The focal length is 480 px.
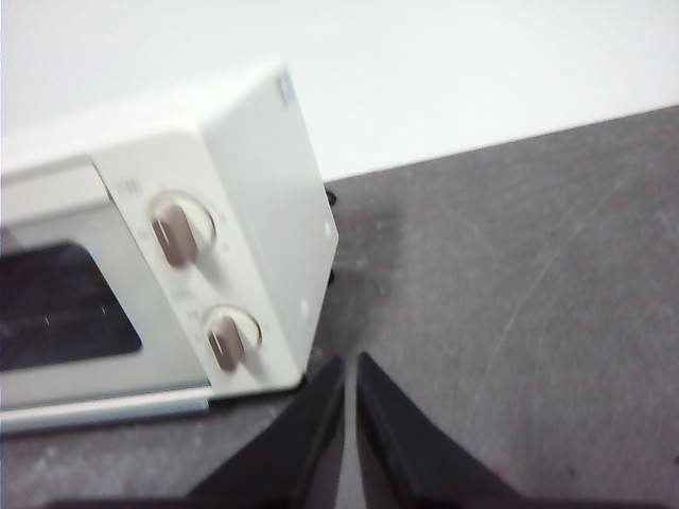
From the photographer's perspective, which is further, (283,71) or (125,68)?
(125,68)

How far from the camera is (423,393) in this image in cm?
31.9

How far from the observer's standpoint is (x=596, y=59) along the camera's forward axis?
63.5 centimetres

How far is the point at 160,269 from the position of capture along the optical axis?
0.921ft

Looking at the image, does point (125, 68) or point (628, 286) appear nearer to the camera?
point (628, 286)

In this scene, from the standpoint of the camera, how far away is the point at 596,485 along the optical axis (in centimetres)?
23.8

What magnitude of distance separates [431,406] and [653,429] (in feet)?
0.398

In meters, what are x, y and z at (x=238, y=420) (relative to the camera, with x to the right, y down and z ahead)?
(-0.078, 0.119, 0.341)

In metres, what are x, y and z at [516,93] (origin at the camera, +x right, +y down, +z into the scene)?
(0.232, -0.220, 0.664)

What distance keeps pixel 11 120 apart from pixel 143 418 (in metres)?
0.618

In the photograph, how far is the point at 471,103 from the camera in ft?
2.215

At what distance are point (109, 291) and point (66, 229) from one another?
0.045 metres

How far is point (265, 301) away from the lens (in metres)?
0.285

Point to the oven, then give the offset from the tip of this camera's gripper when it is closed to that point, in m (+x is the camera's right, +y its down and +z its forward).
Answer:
[179,276], offset (-0.100, -0.016, 0.158)

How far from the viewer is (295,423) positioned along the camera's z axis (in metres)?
0.085

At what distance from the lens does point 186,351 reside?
0.316m

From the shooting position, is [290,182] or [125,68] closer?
[290,182]

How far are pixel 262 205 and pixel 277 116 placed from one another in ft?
0.308
